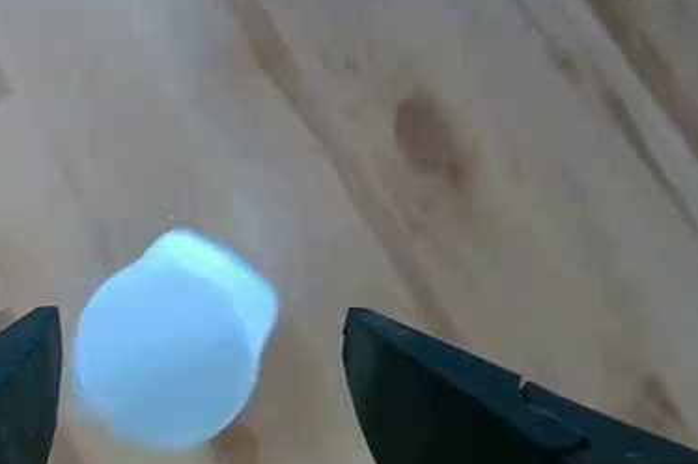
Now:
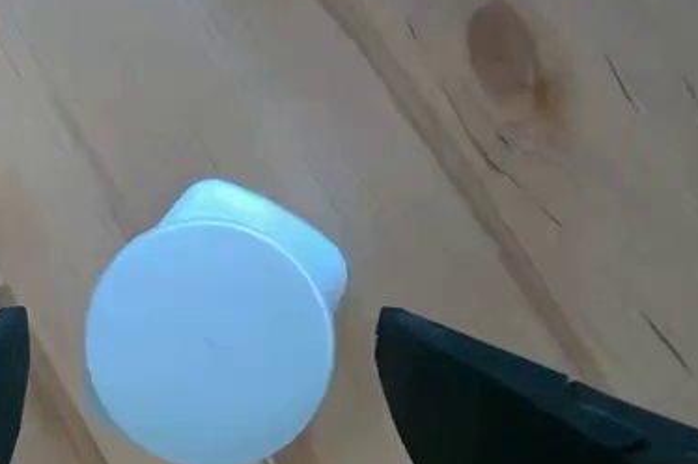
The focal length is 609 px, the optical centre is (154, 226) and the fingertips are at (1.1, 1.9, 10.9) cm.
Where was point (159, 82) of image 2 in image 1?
[141, 146]
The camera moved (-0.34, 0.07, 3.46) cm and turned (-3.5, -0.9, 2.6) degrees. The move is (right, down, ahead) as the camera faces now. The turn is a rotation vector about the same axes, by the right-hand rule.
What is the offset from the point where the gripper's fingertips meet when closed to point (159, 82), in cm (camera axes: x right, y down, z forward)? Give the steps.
Match in image 1: (141, 146)
Lens distortion: small
With the camera's turn undone = (141, 146) rotated by (3.5, 0.9, -2.6) degrees = (146, 108)
Shift in y = 108 - 82 = 26 px
Pixels from centre = 108 - 226 = -118 px
Depth = (focal length * move down - pixels from centre * move ahead) / shift = (609 * 0.07 - (-118) * 3.46) / 26 = (42.63 - (-408.28)) / 26 = 450.91 / 26 = 17.3 cm
Right of the camera = (x - centre x) * depth / focal length = (159 - 154) * 17.3 / 609 = 0.1 cm
Down from the camera = (y - centre y) * depth / focal length = (82 - 226) * 17.3 / 609 = -4.1 cm
From the fingertips = (right, down, depth) - fingertips = (0.1, -4.1, 17.3) - (1.1, 1.9, 10.9) = (-1.0, -6.0, 6.4) cm
If I closed now, would that point be between the fingertips? no
